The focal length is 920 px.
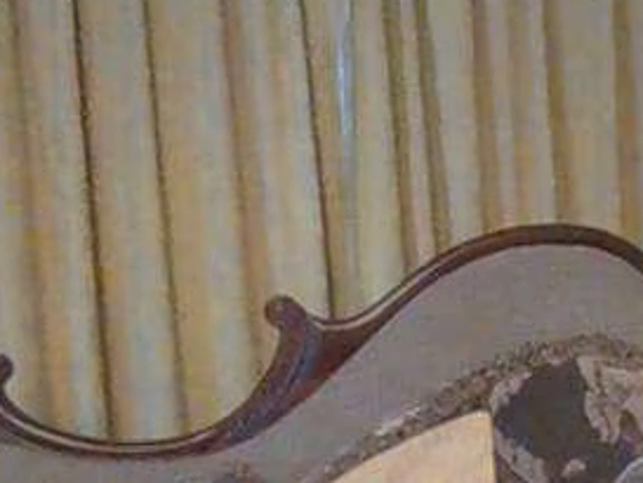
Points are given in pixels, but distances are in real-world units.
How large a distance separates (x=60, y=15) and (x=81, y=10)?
1.96 inches

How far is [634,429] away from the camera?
1.433m

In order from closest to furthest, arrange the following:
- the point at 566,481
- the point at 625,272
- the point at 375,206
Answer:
the point at 566,481 → the point at 625,272 → the point at 375,206

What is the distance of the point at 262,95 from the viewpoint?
2.318 m

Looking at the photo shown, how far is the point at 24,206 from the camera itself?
2334mm

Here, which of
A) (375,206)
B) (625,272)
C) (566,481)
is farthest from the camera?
(375,206)

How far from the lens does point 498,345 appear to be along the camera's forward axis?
1.652 m

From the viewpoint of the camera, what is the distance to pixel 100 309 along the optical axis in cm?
232.1

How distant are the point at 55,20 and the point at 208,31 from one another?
0.356 metres

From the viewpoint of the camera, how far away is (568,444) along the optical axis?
1.441m

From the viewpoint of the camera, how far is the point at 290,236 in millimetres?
2280

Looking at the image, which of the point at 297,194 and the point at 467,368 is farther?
the point at 297,194

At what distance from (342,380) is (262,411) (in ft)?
0.541

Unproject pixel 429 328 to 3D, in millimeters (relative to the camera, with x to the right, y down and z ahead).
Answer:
(206, 164, 1726)

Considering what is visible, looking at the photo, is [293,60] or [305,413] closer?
[305,413]

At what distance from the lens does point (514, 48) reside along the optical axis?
7.647ft

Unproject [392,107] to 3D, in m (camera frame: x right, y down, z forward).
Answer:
(0.178, -0.323, 2.304)

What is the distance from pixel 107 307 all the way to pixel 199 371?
0.876 feet

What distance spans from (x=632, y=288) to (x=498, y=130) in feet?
2.366

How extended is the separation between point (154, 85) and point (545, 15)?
97.1 cm

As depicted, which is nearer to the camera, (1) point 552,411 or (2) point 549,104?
(1) point 552,411

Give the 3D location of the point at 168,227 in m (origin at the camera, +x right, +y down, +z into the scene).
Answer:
(-0.362, -0.028, 2.323)

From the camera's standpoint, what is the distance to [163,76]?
92.12 inches
